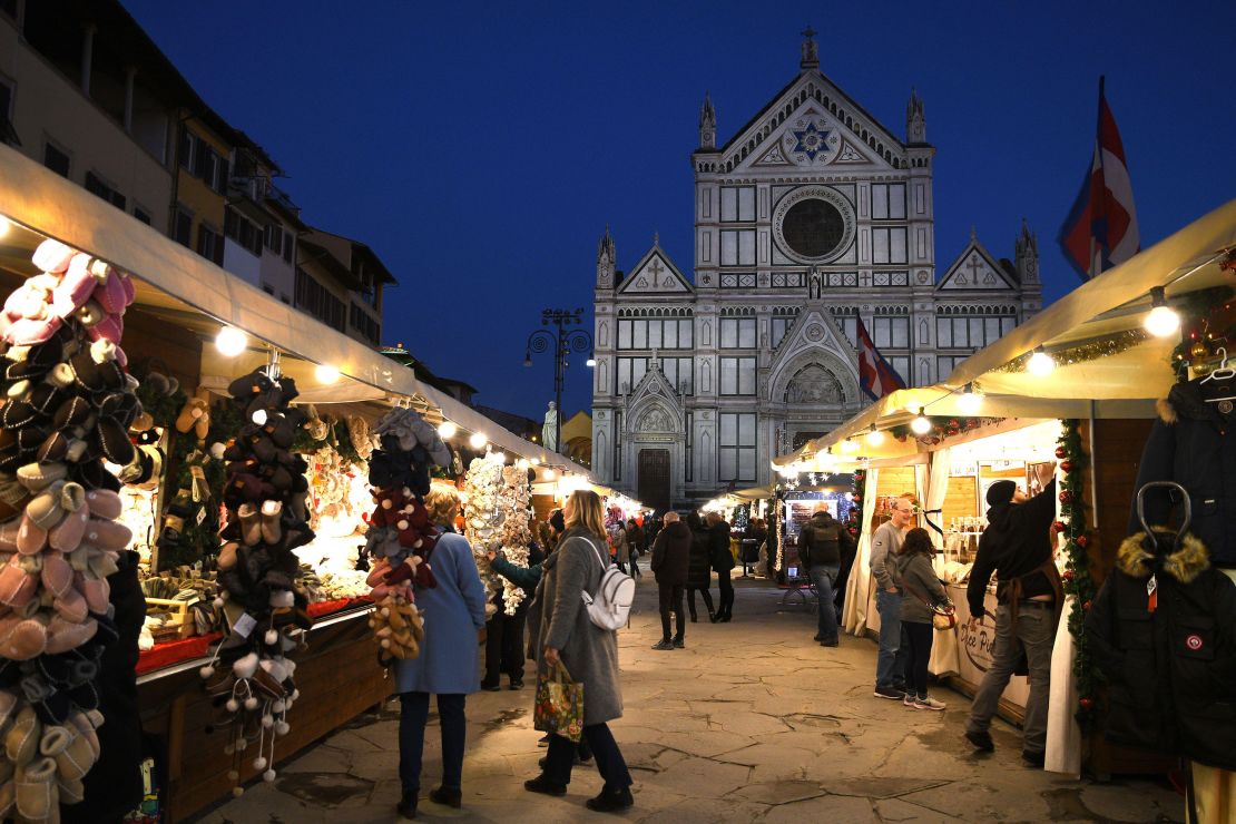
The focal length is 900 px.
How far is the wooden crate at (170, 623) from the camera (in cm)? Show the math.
Edges: (146, 621), (193, 621)
Actual span ≈ 24.9 cm
Apparent span = 193 - 146 = 47 px
Depth = focal length · actual span / apparent span = 900 · 24.9 / 47 = 476.8 cm
